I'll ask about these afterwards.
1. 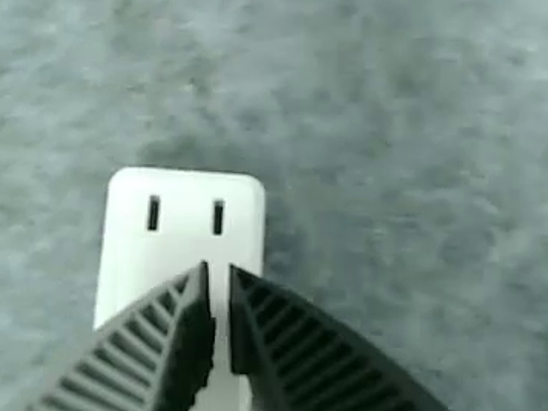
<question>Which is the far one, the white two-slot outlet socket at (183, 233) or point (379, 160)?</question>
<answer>point (379, 160)</answer>
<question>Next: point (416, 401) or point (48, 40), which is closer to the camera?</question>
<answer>point (416, 401)</answer>
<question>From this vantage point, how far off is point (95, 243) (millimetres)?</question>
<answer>about 148 millimeters</answer>
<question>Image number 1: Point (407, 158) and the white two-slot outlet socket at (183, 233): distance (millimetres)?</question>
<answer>about 54 millimeters</answer>
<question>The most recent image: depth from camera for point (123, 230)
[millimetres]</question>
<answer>about 130 millimeters</answer>
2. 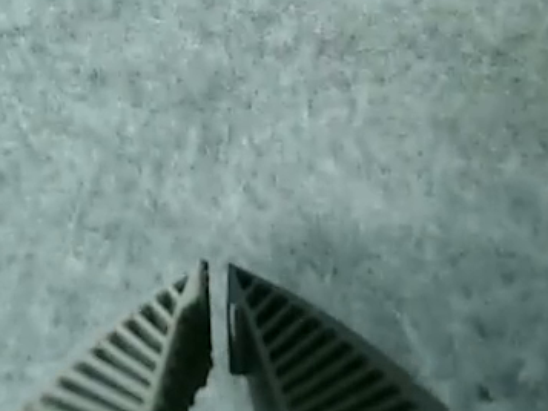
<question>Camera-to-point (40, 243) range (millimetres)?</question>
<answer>about 165 millimeters</answer>
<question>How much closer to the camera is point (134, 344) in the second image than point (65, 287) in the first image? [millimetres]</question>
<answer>43 millimeters</answer>
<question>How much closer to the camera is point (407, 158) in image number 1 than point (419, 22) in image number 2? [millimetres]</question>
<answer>24 millimeters</answer>
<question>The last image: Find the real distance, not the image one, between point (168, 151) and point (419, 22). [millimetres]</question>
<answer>about 73 millimeters</answer>
